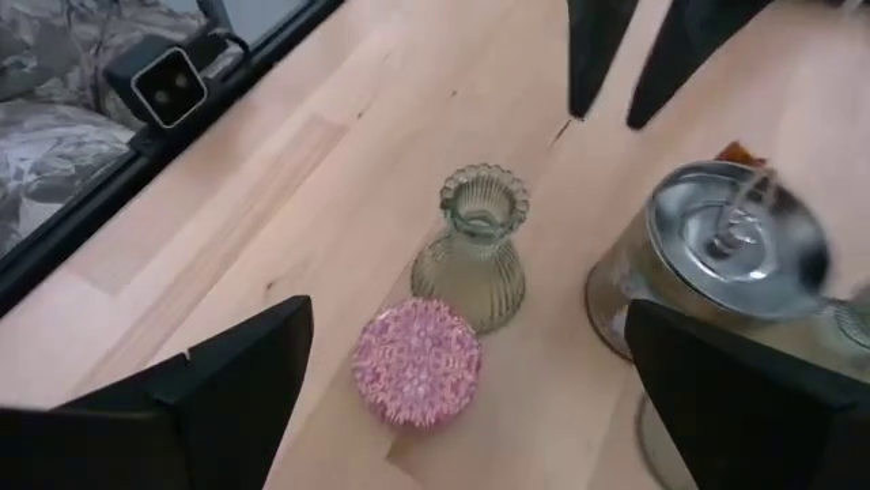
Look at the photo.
> Is 270 mm more than the distance from the fingertips to the silvery can at (721, 253)?
Yes.
